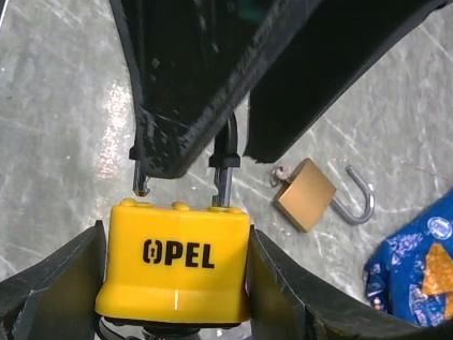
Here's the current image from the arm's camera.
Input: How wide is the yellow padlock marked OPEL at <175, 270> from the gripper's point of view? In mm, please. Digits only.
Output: 42
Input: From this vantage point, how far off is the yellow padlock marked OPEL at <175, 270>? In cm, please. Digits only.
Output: 12.7
